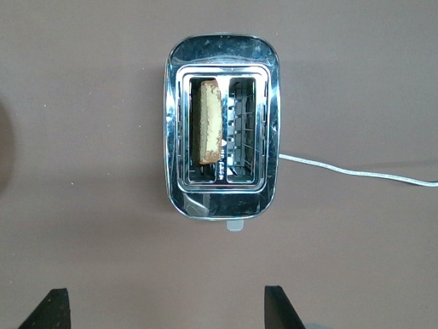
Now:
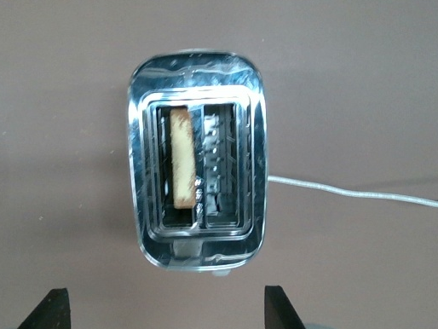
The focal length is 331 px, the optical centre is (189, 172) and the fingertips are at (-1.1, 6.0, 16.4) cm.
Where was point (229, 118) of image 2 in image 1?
[245, 98]
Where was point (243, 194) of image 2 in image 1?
[258, 155]
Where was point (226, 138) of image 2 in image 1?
[242, 114]
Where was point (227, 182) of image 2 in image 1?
[242, 152]
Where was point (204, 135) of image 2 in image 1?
[227, 107]
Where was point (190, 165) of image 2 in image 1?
[219, 123]
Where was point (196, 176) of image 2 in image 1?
[221, 136]
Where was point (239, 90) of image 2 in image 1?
[259, 67]
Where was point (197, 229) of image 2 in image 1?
[218, 183]
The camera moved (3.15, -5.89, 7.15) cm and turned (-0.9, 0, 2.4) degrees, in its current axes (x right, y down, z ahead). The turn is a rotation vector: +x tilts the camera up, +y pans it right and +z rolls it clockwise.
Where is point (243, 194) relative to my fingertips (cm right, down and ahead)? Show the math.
Same point in image 1: (258, 155)
Lens distortion: small
Without the rotation = (258, 155) rotated by (0.9, 0, -2.4) degrees = (257, 147)
Parallax in y = 147 − 194 = -47 px
Pixels from centre = 147 − 172 = -25 px
Depth = (focal length × move down − pixels from centre × move ahead) ÷ parallax = (331 × (-5.89) − (-25) × 7.15) ÷ (-47) = (-1949.59 − (-178.75)) ÷ (-47) = -1770.84 ÷ (-47) = 37.7 cm
Right of the camera = (x − centre x) × depth ÷ focal length = (243 − 189) × 37.7 ÷ 331 = 6.2 cm
Down from the camera = (y − centre y) × depth ÷ focal length = (194 − 172) × 37.7 ÷ 331 = 2.5 cm
From the fingertips = (right, down, depth) − fingertips = (6.2, 2.5, 37.7) − (-1.1, 6.0, 16.4) = (7.3, -3.5, 21.3) cm
Would closing now pinch that exact spot? no
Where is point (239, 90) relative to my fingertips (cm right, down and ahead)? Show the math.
Same point in image 1: (259, 67)
Lens distortion: small
Without the rotation = (259, 67) rotated by (0.9, 0, -2.4) degrees = (255, 58)
Parallax in y = 58 − 90 = -32 px
Pixels from centre = 58 − 172 = -114 px
Depth = (focal length × move down − pixels from centre × move ahead) ÷ parallax = (331 × (-5.89) − (-114) × 7.15) ÷ (-32) = (-1949.59 − (-815.1)) ÷ (-32) = -1134.49 ÷ (-32) = 35.5 cm
Right of the camera = (x − centre x) × depth ÷ focal length = (239 − 189) × 35.5 ÷ 331 = 5.4 cm
Down from the camera = (y − centre y) × depth ÷ focal length = (90 − 172) × 35.5 ÷ 331 = -8.8 cm
From the fingertips = (right, down, depth) − fingertips = (5.4, -8.8, 35.5) − (-1.1, 6.0, 16.4) = (6.5, -14.8, 19.1) cm
Would closing now pinch that exact spot? no
